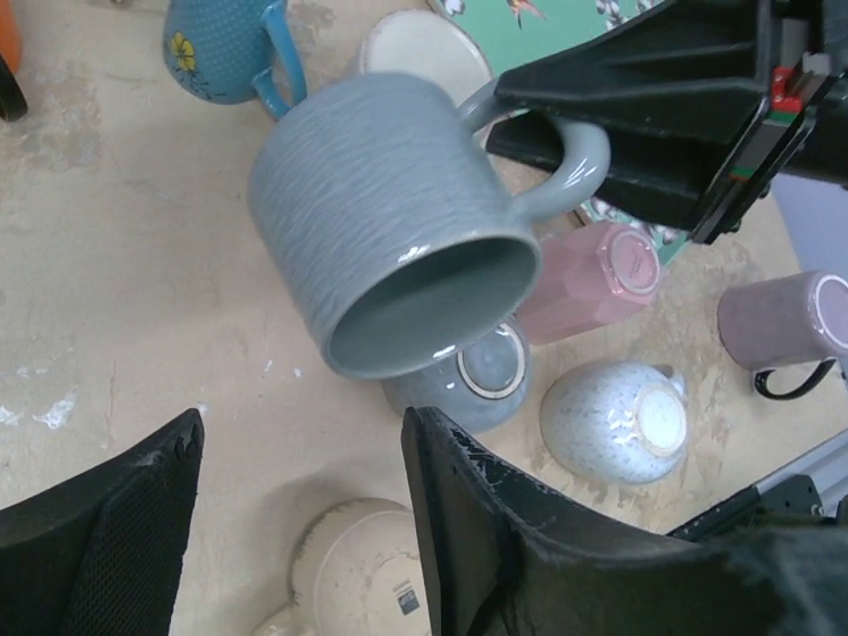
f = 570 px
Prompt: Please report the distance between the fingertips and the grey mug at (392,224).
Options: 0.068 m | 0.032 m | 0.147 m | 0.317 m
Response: 0.068 m

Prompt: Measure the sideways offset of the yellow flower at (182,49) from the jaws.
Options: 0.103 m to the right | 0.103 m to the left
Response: 0.103 m to the left

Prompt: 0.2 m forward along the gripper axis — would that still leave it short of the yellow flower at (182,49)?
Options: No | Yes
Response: Yes

